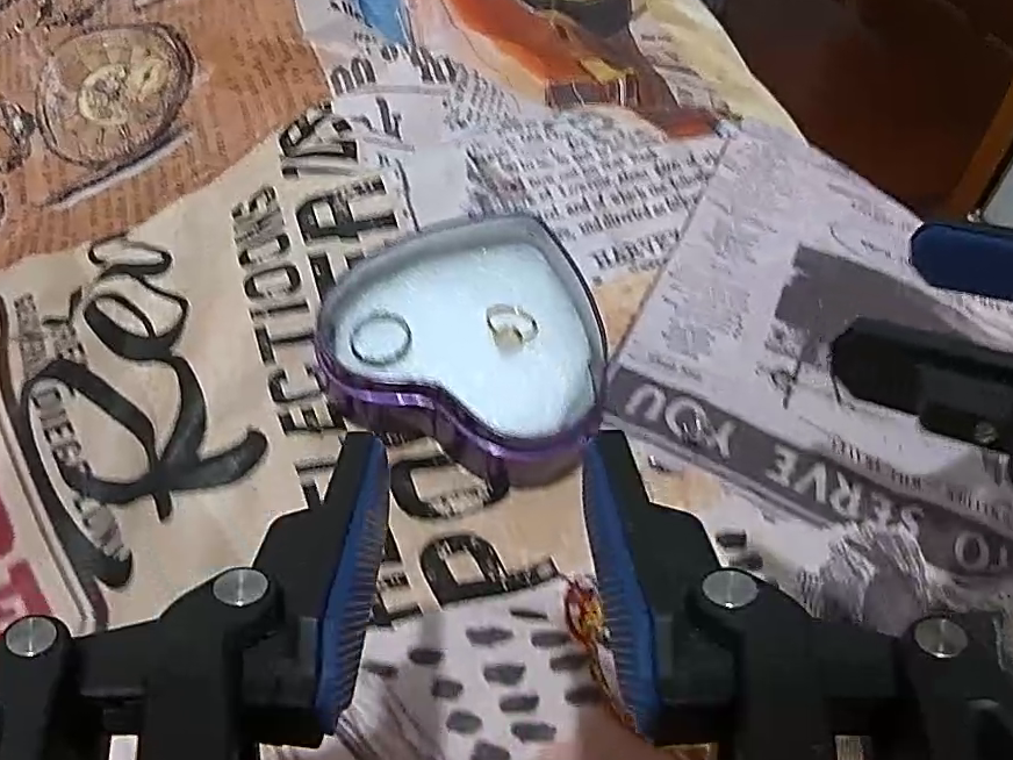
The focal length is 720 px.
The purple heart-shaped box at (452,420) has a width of 100 millimeters.
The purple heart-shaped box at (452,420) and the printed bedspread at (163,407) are 115 millimeters apart.
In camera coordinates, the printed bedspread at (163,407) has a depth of 249 millimeters.
